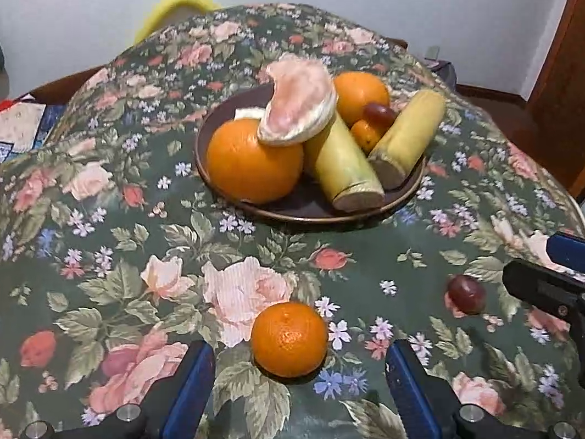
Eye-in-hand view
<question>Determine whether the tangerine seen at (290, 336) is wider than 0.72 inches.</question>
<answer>yep</answer>
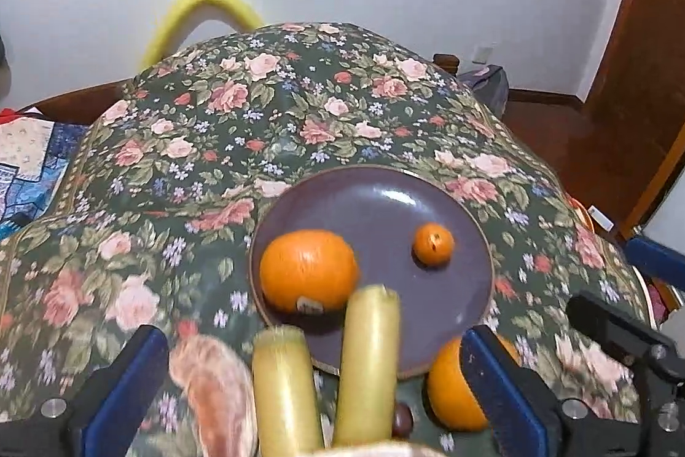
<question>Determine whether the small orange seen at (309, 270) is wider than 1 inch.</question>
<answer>yep</answer>
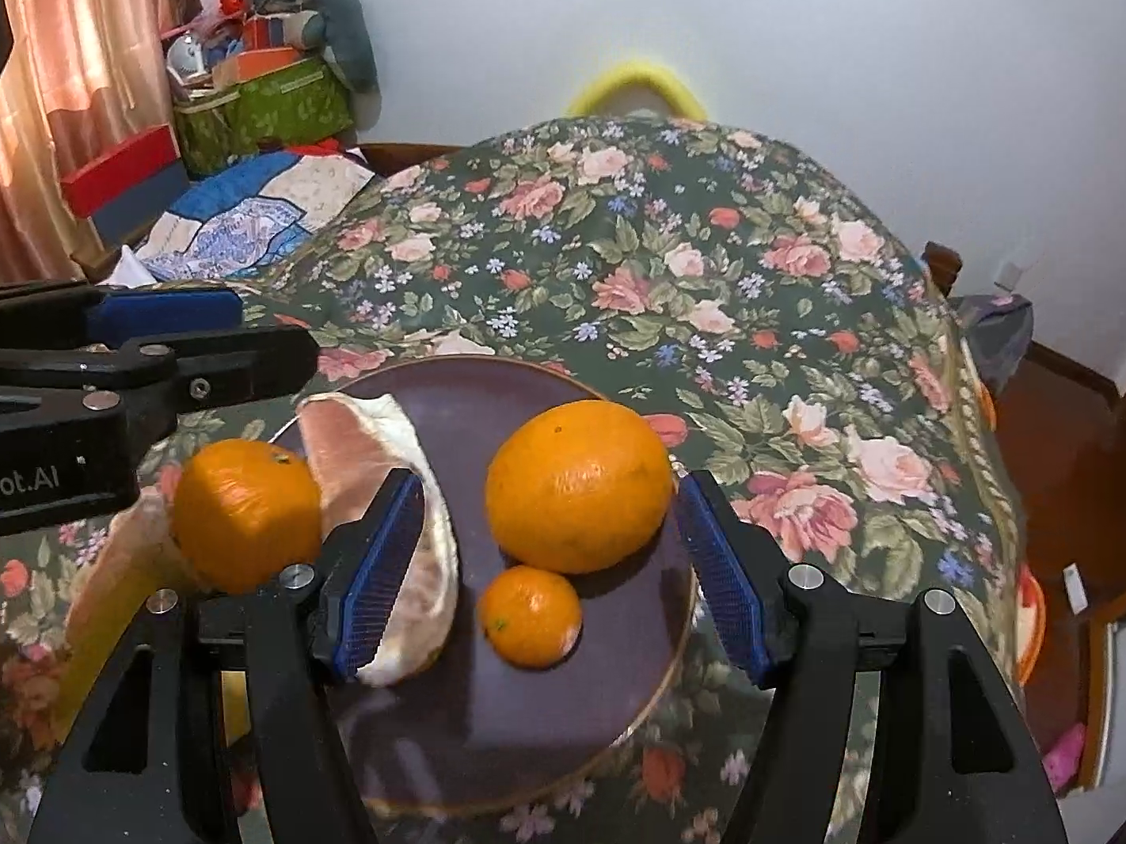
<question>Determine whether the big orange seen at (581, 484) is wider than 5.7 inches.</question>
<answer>nope</answer>
